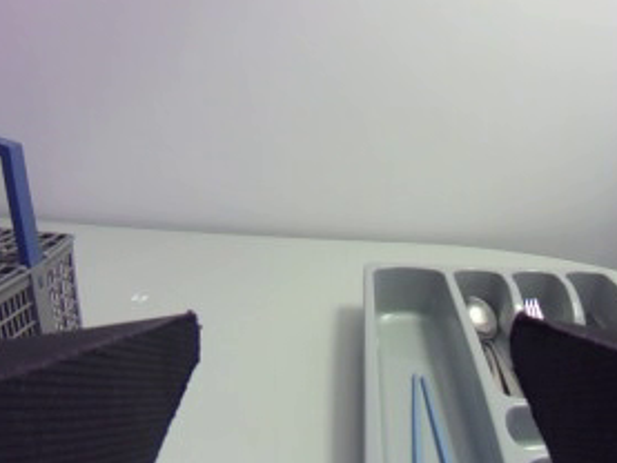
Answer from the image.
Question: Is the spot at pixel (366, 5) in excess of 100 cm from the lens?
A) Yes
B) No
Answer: B

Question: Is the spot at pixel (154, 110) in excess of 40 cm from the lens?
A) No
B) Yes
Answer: B

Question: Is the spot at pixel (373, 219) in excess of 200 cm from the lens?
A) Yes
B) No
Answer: B

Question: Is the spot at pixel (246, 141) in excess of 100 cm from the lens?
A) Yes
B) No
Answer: B

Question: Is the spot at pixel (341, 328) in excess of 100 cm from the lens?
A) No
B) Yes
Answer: A

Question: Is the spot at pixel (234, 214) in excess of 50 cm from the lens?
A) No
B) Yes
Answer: B

